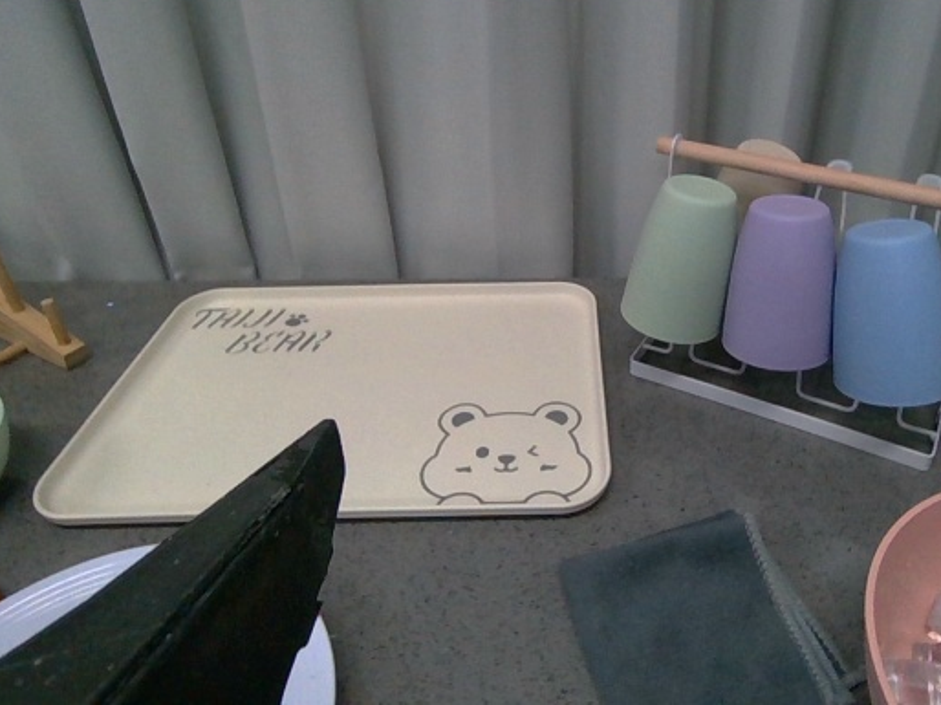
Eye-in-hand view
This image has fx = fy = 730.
How big is the sideways gap from the hand to the pink bowl at column 899, row 597, and which way? Answer: 148 mm right.
Relative to the TCP, is the plate at column 310, row 674 off to the right? Reply YES or NO. Answer: NO.
distance gripper fingertips→the cup rack at column 872, row 180? Answer: 447 mm.
Q: Based on the wrist camera image, which vertical direction must the end effector shift to point directly at the pink bowl at column 899, row 597? Answer: Down.
would 50 mm of forward travel leave the gripper short of the plate at column 310, row 674
Reply YES or NO. Answer: YES.
